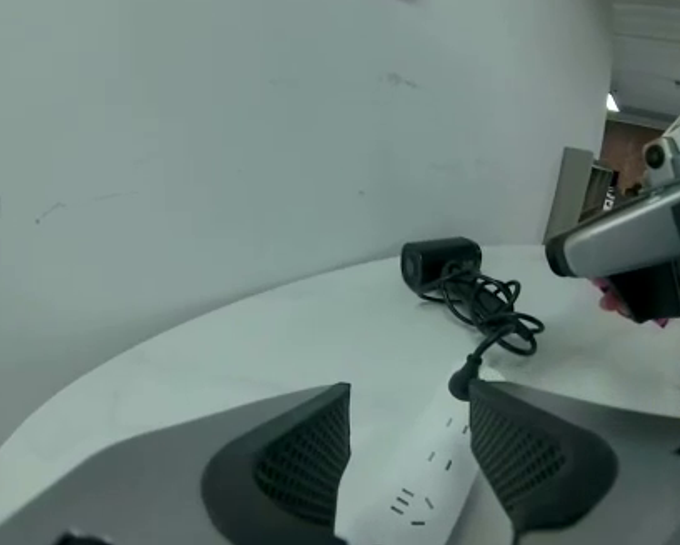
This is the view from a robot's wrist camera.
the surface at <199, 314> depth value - 364mm
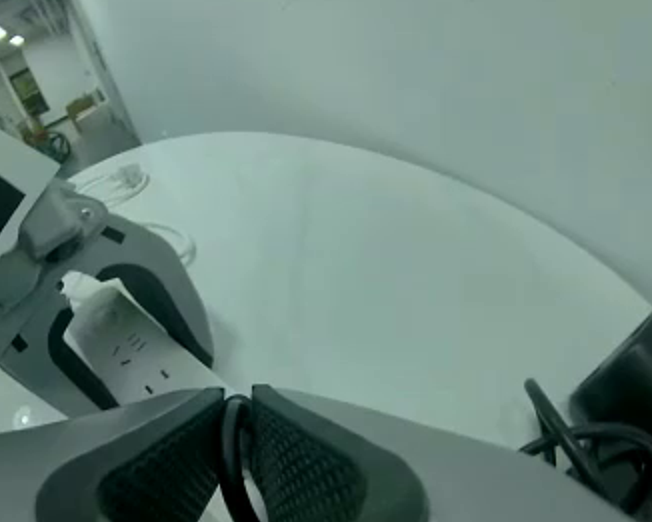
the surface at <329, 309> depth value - 224mm
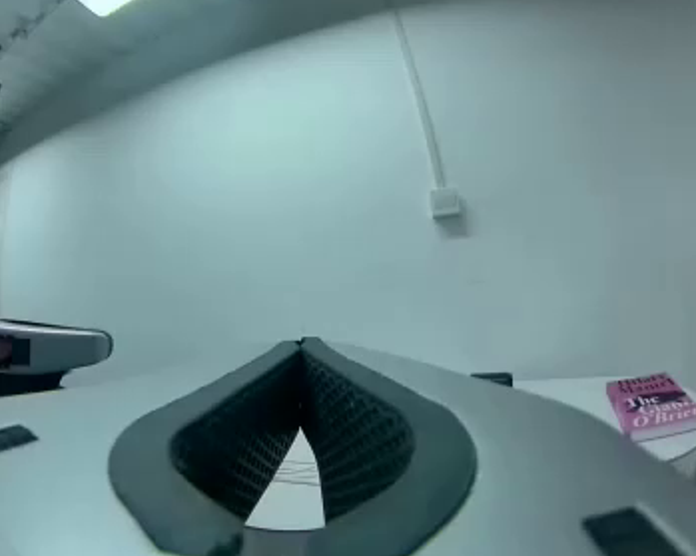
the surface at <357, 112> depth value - 990mm
